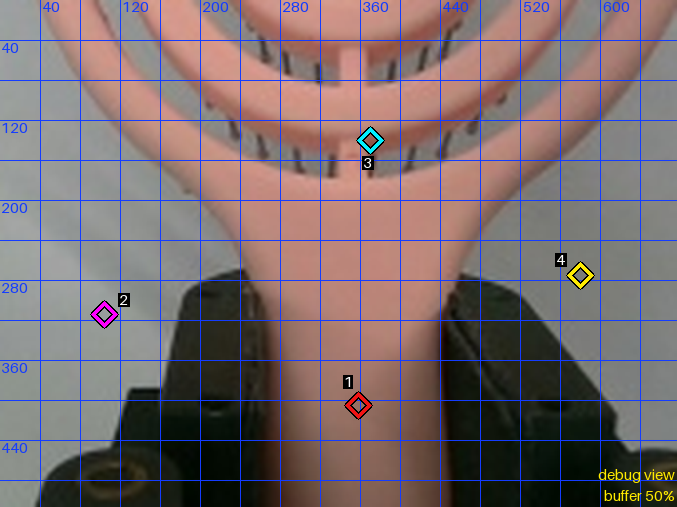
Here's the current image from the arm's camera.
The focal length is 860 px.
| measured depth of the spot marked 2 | 0.159 meters. |
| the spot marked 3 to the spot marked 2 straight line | 0.095 meters. |
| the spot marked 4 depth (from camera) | 0.163 meters. |
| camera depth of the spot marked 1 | 0.080 meters. |
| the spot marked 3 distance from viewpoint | 0.080 meters. |
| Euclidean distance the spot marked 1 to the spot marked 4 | 0.094 meters. |
